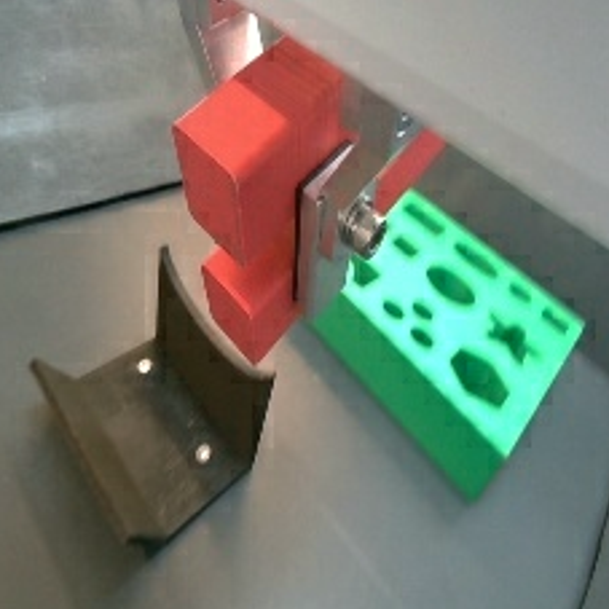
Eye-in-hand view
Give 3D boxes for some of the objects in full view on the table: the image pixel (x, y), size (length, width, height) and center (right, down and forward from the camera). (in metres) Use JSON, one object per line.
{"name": "black curved bracket", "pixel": [164, 427], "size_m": [0.117, 0.104, 0.060], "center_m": [-0.105, 0.058, 0.271]}

